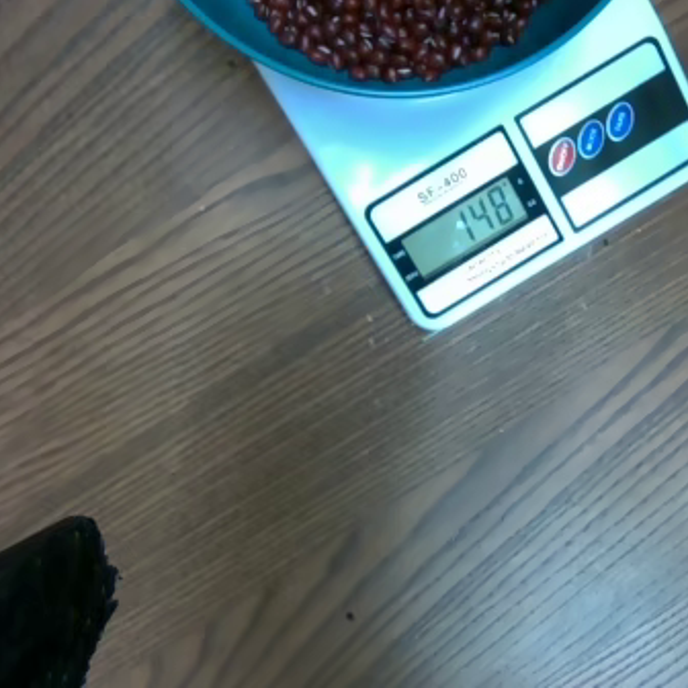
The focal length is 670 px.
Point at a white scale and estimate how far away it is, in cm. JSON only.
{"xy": [482, 177], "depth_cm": 28.0}
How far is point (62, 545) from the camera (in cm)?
8.5
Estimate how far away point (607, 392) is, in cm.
31.4
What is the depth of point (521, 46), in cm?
23.6
